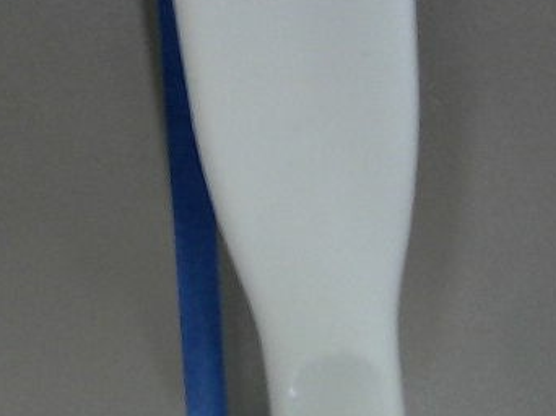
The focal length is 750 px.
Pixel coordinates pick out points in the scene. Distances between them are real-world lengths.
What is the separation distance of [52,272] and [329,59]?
3.40 inches

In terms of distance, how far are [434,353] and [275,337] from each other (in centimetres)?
5.6

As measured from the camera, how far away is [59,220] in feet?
0.584

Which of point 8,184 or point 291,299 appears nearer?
point 291,299

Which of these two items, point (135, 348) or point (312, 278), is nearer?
point (312, 278)

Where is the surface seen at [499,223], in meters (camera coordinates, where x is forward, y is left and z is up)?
(0.184, -0.054, -0.004)

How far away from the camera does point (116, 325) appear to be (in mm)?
184

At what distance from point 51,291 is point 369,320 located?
0.262 feet

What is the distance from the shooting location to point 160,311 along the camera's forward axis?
184mm

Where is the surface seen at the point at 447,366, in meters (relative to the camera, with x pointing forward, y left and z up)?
(0.191, -0.043, -0.040)

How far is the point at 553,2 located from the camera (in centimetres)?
17.3

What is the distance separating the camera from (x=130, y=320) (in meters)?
0.184

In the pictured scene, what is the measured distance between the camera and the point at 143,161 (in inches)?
6.94

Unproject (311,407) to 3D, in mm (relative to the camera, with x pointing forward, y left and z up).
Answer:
(151, -7, -40)

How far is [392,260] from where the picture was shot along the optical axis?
151 millimetres

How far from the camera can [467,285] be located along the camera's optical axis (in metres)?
0.186

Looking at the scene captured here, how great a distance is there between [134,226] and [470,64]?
0.088 m

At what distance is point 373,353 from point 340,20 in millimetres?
65

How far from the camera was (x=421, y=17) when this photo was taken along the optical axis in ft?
0.567

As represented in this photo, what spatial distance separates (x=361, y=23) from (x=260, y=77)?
0.021 metres
